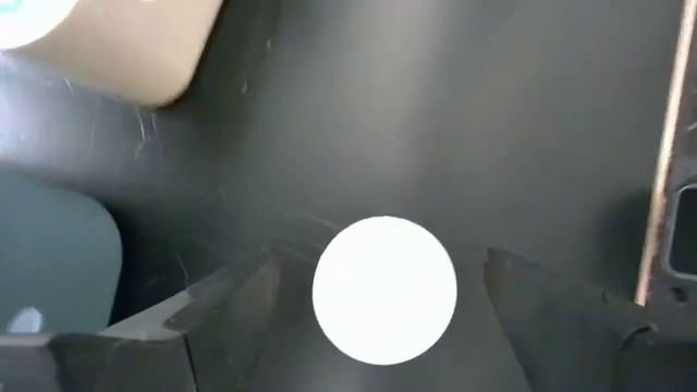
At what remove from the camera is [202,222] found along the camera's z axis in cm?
17.9

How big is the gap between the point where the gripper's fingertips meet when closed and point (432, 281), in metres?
0.017

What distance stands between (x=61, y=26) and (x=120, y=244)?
0.101 meters

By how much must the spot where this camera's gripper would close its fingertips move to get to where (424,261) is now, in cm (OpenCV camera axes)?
(1.3, 0.1, 0.2)

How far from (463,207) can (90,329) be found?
178 millimetres

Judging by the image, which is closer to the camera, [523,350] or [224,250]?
[523,350]

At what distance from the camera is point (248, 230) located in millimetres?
178

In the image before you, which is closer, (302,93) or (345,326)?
(345,326)

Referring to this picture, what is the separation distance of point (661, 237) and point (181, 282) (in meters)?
0.238

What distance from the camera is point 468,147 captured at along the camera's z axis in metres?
0.179

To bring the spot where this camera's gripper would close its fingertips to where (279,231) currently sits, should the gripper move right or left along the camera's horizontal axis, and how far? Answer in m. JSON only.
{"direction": "left", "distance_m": 0.046}

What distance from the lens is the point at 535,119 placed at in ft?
0.588

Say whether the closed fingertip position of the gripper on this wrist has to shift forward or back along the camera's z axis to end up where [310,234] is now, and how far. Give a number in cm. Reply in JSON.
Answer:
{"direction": "forward", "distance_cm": 6.8}

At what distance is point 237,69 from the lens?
18.4cm

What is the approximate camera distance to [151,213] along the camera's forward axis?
7.09 inches

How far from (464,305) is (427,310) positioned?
0.074 meters

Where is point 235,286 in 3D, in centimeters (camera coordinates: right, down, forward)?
(-2.5, 1.9, 7.6)

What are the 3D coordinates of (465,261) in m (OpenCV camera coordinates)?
(0.057, 0.031, 0.175)

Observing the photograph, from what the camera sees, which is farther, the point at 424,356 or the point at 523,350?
the point at 424,356

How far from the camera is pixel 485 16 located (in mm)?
183

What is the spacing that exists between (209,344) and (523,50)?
19.5 centimetres

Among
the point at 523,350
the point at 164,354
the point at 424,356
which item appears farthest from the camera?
the point at 424,356

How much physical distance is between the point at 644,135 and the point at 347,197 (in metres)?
0.154

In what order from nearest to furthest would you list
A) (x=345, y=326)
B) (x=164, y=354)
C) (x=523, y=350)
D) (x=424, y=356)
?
1. (x=164, y=354)
2. (x=523, y=350)
3. (x=345, y=326)
4. (x=424, y=356)

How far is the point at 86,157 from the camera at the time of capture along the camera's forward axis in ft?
0.599

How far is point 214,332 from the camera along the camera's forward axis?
0.218ft

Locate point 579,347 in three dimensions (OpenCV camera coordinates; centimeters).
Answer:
(4.5, 2.9, 6.9)
